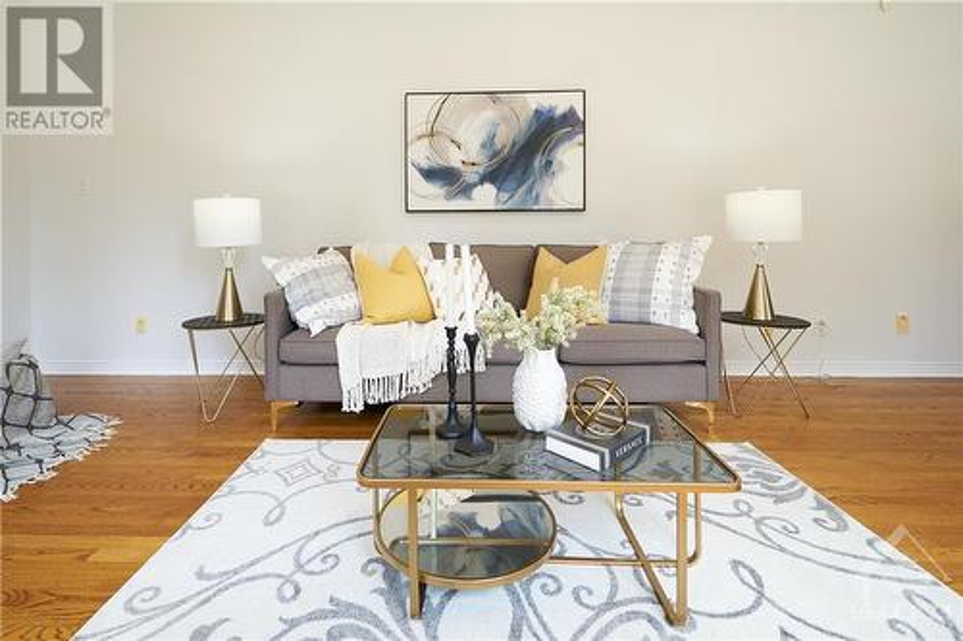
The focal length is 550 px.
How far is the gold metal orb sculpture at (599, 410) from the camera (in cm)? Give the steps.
Edge pixels: (598, 376), (598, 437)
Physical span ≈ 16.9 cm
Span in the image = 437 - 376 = 61 px
Depth = focal length * physical span / span in the image = 550 * 16.9 / 61 = 152.4 cm
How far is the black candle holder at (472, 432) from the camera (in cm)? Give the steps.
Edge pixels: (474, 332), (473, 456)
Physical span ≈ 32.2 cm
Span in the image = sqrt((474 - 473)^2 + (456 - 332)^2) = 124 px
Depth = focal length * physical span / span in the image = 550 * 32.2 / 124 = 142.8 cm
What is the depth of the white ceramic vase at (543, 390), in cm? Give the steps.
Edge pixels: (539, 349), (539, 432)
Physical span ≈ 22.7 cm
Span in the image = 432 - 349 = 83 px
Depth = focal length * physical span / span in the image = 550 * 22.7 / 83 = 150.4 cm
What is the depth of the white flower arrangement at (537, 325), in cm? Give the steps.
Edge pixels: (479, 335), (602, 305)
Physical span ≈ 34.0 cm
Span in the image = sqrt((602 - 479)^2 + (335 - 305)^2) = 127 px
Depth = focal length * physical span / span in the image = 550 * 34.0 / 127 = 147.2 cm
